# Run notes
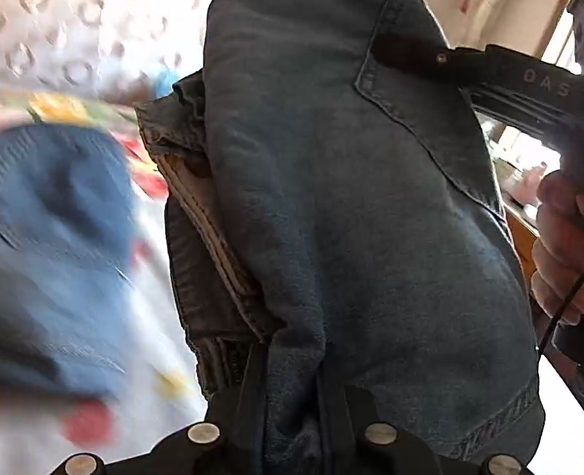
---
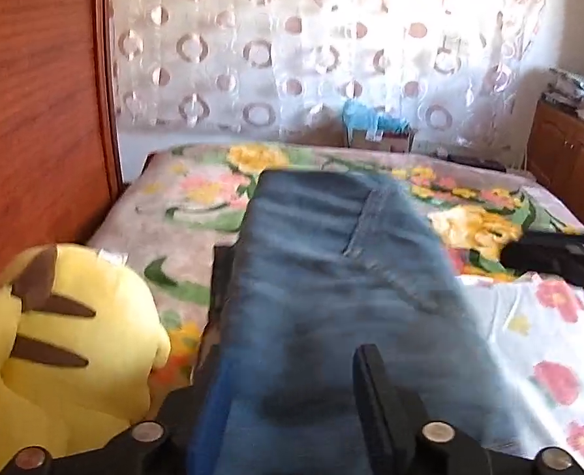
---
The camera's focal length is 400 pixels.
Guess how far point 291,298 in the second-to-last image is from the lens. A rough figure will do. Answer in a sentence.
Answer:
Its depth is about 0.1 m.
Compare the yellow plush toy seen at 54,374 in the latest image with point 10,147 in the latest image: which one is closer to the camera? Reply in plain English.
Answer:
Looks like the yellow plush toy seen at 54,374 in the latest image.
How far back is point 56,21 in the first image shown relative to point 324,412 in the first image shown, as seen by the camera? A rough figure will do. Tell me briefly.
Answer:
Roughly 1.3 m farther from the camera.
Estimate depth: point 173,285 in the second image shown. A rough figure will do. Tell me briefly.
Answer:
Roughly 0.6 m from the viewpoint.
